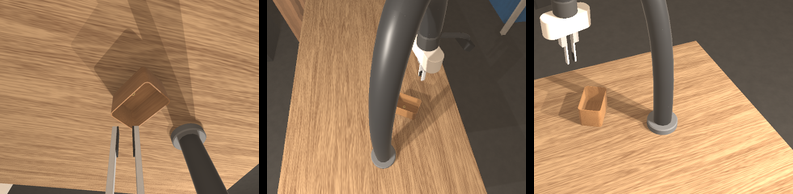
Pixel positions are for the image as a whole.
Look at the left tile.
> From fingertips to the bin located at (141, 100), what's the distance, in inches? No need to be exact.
7
